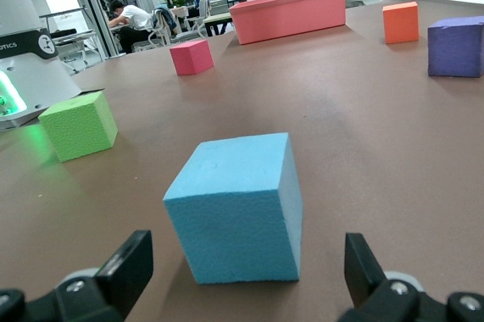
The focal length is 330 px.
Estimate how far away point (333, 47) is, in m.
0.68
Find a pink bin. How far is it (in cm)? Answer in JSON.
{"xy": [311, 8], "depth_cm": 88.9}
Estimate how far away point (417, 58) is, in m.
0.50
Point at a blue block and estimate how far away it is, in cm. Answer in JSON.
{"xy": [234, 205], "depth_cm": 15.9}
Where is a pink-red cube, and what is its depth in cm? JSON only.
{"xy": [191, 55], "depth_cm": 68.2}
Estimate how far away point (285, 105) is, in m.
0.42
